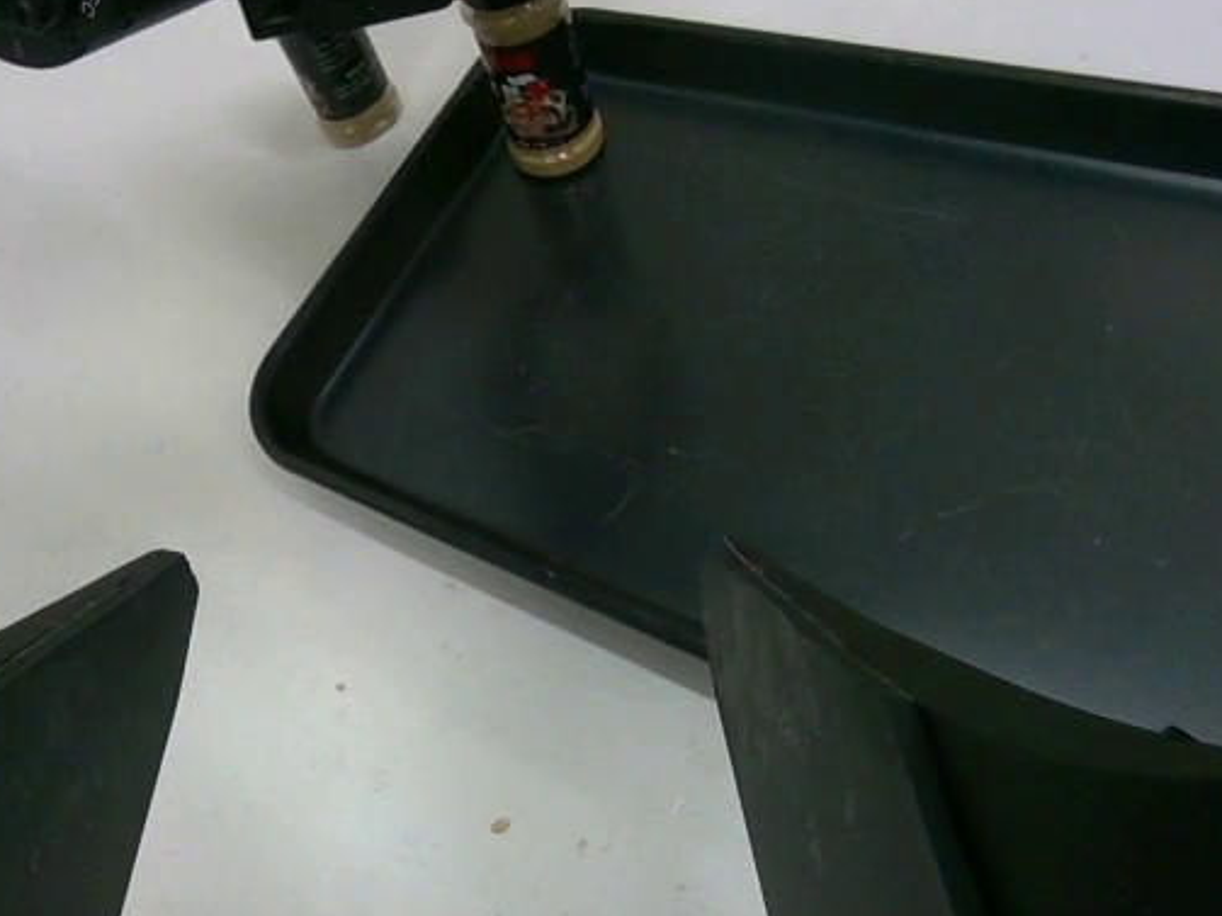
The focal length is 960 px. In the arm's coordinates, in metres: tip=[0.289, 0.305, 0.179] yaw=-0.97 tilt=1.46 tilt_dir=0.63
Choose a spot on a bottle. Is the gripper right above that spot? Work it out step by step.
Bottle: pixel (533, 64)
Where the gripper would land: (614, 795)
Error right in the picture ≈ 0.004 m
Error up in the picture ≈ 0.241 m
Picture right, in the arm's axes = (cos(yaw), sin(yaw)) = (cos(-0.97), sin(-0.97)) = (0.565, -0.825)
Picture up, in the arm's axes = (-sin(yaw), cos(yaw)) = (0.825, 0.565)
Move = error right × picture right + error up × picture up = 0.004 × (0.565, -0.825) + 0.241 × (0.825, 0.565) = (0.201, 0.133) m
Goal = tip + move = (0.289, 0.305) + (0.201, 0.133) = (0.490, 0.438) m
Distance to move = √(0.201² + 0.133²) = 0.241 m
Lined up (within 0.02 m)? 0.241 ≥ 0.02, so no
